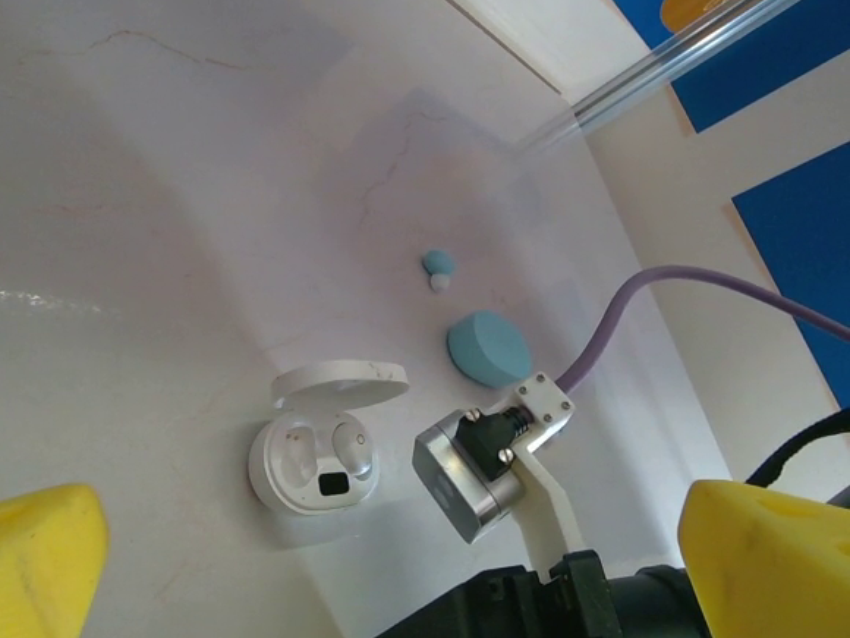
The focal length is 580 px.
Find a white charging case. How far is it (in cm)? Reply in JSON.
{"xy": [314, 458], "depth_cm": 22.5}
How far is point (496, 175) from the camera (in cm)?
53.7
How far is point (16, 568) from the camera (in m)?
0.073
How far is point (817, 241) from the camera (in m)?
0.709
